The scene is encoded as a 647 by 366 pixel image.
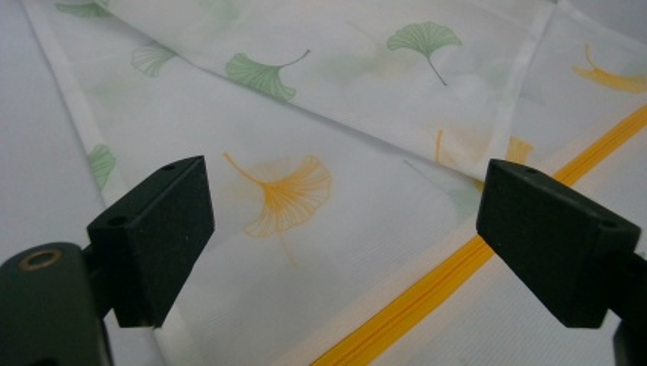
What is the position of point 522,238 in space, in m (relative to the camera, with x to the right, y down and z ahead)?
(0.051, 0.014, 0.085)

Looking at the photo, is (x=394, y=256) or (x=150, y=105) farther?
(x=150, y=105)

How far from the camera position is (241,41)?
23.9cm

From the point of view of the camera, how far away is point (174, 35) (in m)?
0.24

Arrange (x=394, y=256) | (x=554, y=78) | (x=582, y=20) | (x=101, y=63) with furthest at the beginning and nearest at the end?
(x=582, y=20)
(x=554, y=78)
(x=101, y=63)
(x=394, y=256)

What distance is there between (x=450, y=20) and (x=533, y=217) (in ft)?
0.83

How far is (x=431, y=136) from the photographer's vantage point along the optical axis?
7.85 inches

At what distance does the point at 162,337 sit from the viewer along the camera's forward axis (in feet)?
0.41

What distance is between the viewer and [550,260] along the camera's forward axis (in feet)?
0.25

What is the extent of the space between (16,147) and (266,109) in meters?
0.13

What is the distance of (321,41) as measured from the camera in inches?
9.72

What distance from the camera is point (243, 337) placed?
12.8 centimetres

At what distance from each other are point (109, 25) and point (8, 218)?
15.9 centimetres

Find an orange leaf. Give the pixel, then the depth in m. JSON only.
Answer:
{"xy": [286, 195], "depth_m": 0.168}

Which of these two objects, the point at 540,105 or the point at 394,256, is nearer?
the point at 394,256

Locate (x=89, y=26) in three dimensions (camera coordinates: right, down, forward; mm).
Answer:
(-168, -112, 235)

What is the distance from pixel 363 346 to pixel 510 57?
241 mm

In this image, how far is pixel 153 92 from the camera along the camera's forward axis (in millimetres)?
202
